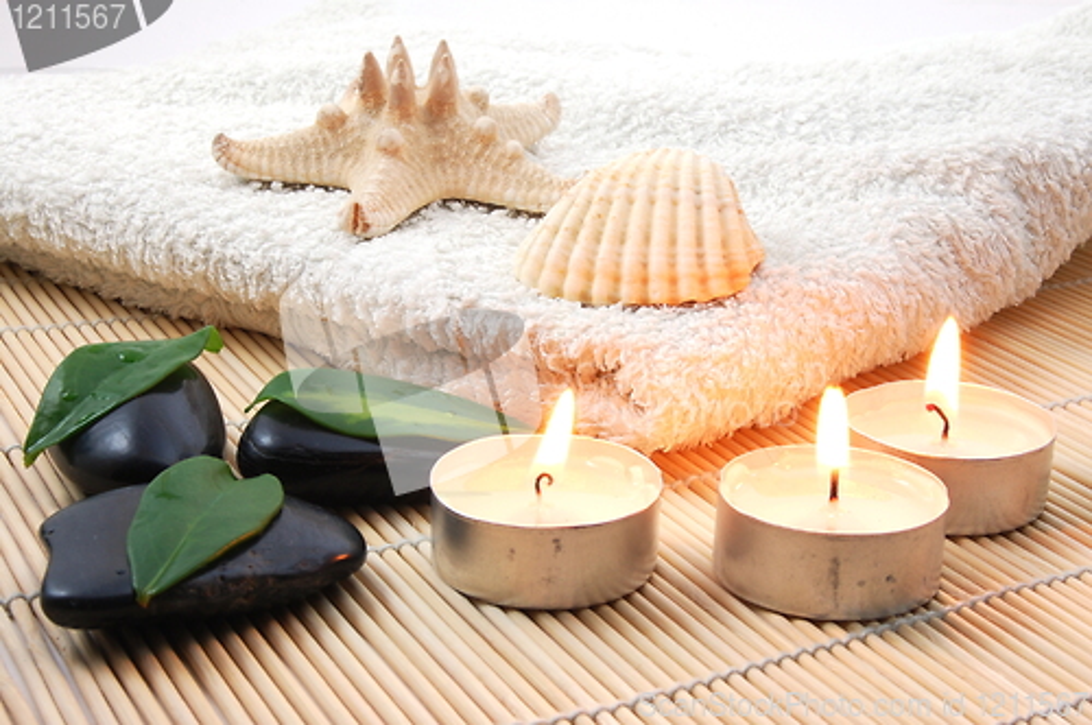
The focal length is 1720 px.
**Question:** Could you tell me whether the tealight candle near (828, 527) would fit into a gap 2 cm wide? (Y/N)
**Answer:** N

**Question:** The green leaf near (383, 405) is how far from the camera?
**Answer:** about 30.9 cm

**Question:** Which of the tealight candle near (828, 527) and the scallop seashell near (643, 234) is at the greater distance from the camera?
**Answer:** the scallop seashell

**Question:** Give an estimate of the overall length of the black zen stone near (202, 595).
**Answer:** about 5.0 cm

